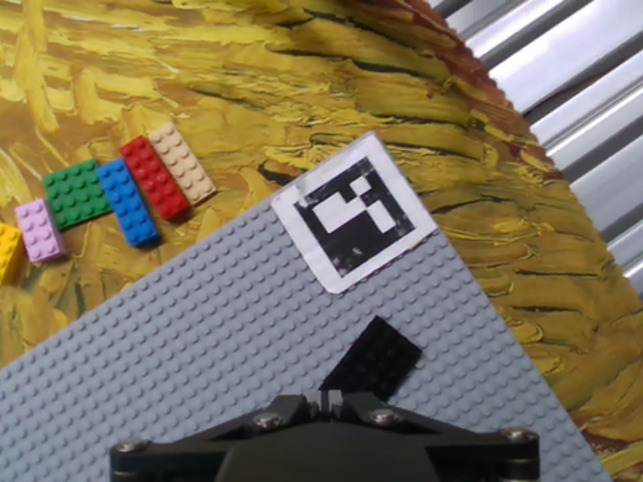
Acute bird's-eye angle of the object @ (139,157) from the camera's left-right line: 56 deg
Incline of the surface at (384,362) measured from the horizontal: 1 deg
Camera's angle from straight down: 6 deg
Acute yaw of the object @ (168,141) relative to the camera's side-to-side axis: 57 deg
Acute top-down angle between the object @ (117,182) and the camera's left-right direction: 63 deg
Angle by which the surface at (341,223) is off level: 1 deg
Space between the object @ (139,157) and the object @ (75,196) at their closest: 1.6 cm
